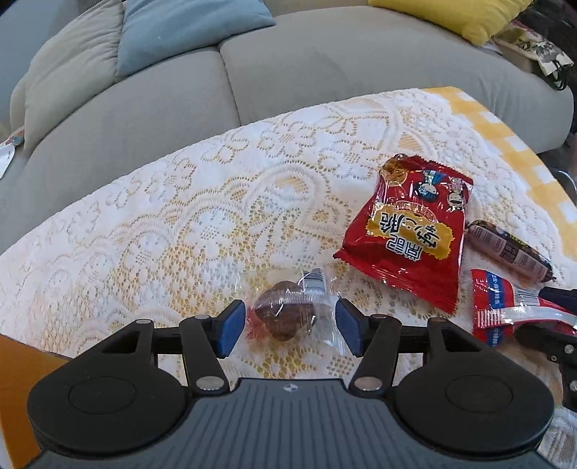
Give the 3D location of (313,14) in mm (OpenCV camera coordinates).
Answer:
(62, -610, 527)

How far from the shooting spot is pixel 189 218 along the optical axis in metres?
0.231

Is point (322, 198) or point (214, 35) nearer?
point (322, 198)

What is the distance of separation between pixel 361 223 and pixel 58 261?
0.338 m

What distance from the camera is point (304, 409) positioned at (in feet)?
0.171

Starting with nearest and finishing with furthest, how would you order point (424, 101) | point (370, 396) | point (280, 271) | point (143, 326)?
point (370, 396)
point (143, 326)
point (280, 271)
point (424, 101)

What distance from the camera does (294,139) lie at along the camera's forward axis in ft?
0.867

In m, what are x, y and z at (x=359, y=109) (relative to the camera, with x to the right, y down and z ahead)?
(0.081, -0.156, 0.281)

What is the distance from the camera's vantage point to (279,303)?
0.147m

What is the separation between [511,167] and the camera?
8.23 inches

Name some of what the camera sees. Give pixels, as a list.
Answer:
- clear-wrapped snack (288, 314)

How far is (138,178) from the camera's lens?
0.278 meters

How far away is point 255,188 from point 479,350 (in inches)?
8.32

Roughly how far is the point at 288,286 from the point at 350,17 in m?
0.691

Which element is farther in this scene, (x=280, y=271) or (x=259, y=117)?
(x=259, y=117)

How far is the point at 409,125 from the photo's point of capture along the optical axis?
255 mm

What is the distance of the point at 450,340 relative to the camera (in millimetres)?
79

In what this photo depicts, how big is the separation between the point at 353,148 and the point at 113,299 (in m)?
0.266
